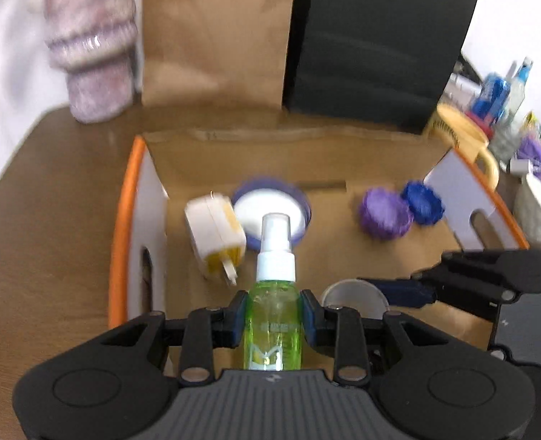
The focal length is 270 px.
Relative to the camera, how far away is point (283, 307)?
0.128m

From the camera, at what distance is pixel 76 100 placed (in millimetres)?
278

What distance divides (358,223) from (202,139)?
0.160 metres

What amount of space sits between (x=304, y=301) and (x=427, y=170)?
25.8cm

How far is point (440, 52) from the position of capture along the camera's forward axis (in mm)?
286

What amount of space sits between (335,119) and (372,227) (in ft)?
0.696

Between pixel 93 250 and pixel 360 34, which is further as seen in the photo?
pixel 360 34

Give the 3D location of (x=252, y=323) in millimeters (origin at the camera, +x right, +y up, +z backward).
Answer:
(-9, -52, -127)

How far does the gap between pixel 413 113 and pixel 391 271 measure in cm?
30.3

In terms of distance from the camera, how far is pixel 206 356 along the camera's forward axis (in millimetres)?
67

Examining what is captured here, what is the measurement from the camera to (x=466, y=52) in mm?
377

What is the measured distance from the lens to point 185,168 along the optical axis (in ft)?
0.709

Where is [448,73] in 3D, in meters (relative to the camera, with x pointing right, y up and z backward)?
(0.286, 0.242, -0.313)

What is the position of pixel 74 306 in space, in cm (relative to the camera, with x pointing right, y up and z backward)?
(-15.5, -6.6, -16.1)

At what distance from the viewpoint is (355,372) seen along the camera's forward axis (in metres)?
0.058

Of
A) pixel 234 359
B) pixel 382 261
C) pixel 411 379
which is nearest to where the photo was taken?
pixel 411 379

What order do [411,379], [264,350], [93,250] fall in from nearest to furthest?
[411,379], [264,350], [93,250]

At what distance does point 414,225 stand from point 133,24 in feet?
1.412

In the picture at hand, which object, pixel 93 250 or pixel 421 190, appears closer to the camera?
pixel 93 250

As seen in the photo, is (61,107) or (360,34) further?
(61,107)

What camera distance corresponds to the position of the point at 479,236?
8.97 inches

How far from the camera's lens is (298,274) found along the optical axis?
20.7 centimetres

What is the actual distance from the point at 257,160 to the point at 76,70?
0.280 meters
